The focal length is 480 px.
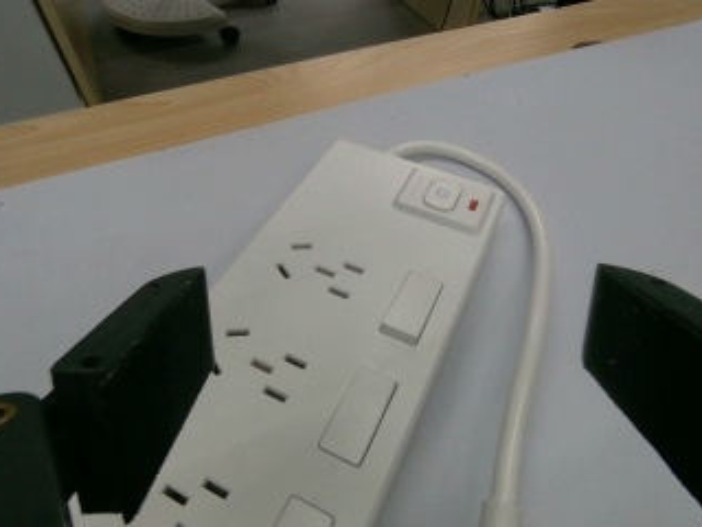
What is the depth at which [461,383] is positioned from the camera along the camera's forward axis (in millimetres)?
181

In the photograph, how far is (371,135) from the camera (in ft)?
0.902

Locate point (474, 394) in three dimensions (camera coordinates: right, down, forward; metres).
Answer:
(0.046, 0.049, 0.178)

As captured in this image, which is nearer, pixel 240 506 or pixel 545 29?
pixel 240 506

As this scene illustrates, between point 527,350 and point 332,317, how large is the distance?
6.8 centimetres

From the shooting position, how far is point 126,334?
0.073m

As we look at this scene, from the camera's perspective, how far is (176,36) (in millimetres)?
1511

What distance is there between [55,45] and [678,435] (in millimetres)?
1393

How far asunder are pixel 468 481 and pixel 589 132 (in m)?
0.217

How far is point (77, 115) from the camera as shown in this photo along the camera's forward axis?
1.045ft

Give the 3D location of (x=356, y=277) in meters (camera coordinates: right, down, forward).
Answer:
(0.002, 0.005, 0.180)

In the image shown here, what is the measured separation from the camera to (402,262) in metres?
0.185

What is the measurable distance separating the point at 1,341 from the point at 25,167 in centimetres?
14.1

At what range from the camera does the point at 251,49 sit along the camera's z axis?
1.568 metres

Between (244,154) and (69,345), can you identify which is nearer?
(69,345)

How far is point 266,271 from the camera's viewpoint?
0.596 feet

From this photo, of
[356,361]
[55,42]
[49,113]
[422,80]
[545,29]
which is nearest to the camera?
[356,361]

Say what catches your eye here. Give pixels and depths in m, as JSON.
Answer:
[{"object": "power strip", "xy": [321, 363], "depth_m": 0.158}]
